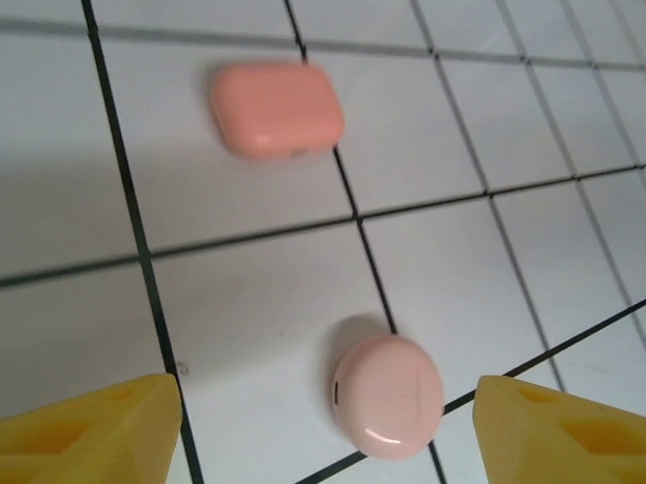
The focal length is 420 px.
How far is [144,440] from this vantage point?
0.254 feet

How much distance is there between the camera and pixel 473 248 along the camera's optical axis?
9.34 inches

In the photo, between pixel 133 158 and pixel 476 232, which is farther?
pixel 476 232

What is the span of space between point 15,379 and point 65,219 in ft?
0.18

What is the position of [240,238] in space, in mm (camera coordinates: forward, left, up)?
(177, 35, 2)

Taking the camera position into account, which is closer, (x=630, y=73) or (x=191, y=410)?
(x=191, y=410)

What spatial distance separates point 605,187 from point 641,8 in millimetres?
293

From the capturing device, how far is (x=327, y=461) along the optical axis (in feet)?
0.55

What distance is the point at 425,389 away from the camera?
0.577 ft

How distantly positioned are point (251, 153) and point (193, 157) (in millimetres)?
25

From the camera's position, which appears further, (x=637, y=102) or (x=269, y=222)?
(x=637, y=102)

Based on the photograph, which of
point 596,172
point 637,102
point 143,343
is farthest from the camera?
point 637,102

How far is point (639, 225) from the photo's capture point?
1.073ft

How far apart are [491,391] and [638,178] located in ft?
1.19

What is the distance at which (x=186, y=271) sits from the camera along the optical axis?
16.3 centimetres

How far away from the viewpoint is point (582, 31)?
38.2cm

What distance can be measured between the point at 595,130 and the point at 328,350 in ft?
1.00

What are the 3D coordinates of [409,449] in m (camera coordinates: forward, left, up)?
(0.166, -0.035, -0.084)

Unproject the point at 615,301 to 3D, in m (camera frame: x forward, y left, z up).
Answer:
(0.284, -0.201, -0.041)

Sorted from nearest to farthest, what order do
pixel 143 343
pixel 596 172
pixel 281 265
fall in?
pixel 143 343 → pixel 281 265 → pixel 596 172

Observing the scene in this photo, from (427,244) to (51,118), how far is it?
17.9 centimetres

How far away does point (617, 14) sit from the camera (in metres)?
0.43

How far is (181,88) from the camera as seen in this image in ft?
0.61
